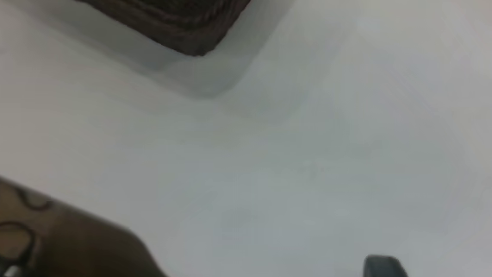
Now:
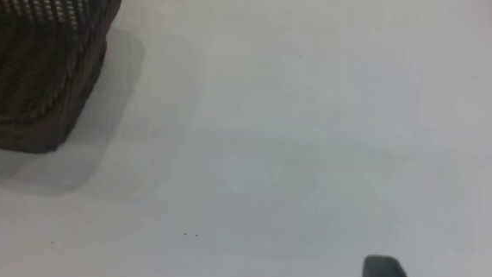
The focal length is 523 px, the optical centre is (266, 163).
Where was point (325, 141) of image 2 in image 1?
[475, 108]
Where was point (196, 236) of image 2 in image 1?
[317, 172]
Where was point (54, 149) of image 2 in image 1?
[203, 54]
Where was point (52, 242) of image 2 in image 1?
[184, 143]
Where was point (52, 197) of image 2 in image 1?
[192, 100]
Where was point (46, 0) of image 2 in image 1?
out of view
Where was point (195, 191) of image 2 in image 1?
[326, 128]
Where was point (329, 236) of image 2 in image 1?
[452, 209]
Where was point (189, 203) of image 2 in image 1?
[317, 138]
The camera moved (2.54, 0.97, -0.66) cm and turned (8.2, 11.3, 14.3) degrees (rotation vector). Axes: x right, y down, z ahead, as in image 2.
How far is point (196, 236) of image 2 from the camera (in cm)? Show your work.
Same point in image 1: (317, 172)
Lens distortion: small
Without the rotation = (317, 172) rotated by (-8.2, -11.3, -14.3) degrees = (225, 247)
Disparity in x = 225 - 196 = 29 px
Pixels from centre = 225 - 266 = -41 px
Depth = (focal length · move right - pixels from centre · move ahead) / disparity = (523 · 2.54 - (-41) · (-0.66)) / 29 = (1328.42 - 27.06) / 29 = 1301.36 / 29 = 44.9 cm
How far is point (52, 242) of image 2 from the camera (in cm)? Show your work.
Same point in image 1: (184, 143)
Lens distortion: small
Without the rotation = (184, 143) rotated by (-8.2, -11.3, -14.3) degrees = (80, 254)
Disparity in x = 80 - 52 = 28 px
Pixels from centre = 80 - 266 = -186 px
Depth = (focal length · move right - pixels from centre · move ahead) / disparity = (523 · 2.54 - (-186) · (-0.66)) / 28 = (1328.42 - 122.76) / 28 = 1205.66 / 28 = 43.1 cm
